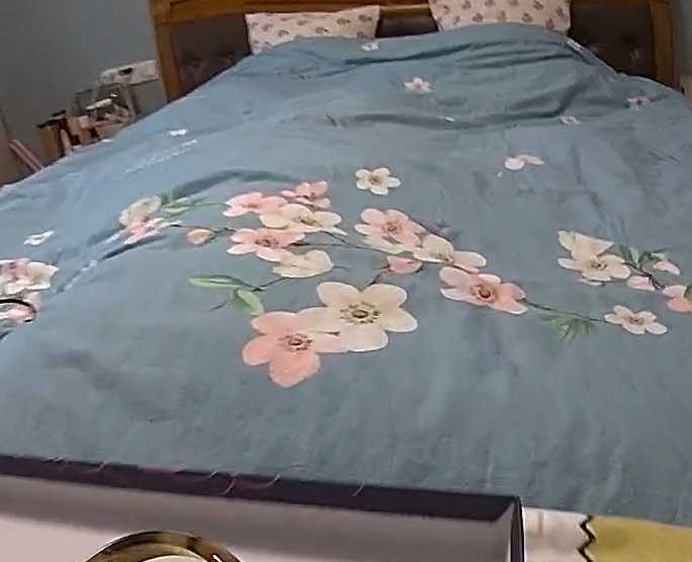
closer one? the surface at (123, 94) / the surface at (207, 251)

surface at (207, 251)

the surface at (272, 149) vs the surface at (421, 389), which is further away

surface at (272, 149)

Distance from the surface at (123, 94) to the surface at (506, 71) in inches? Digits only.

61.6

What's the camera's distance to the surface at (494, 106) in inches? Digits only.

55.0

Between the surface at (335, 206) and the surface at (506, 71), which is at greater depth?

surface at (506, 71)

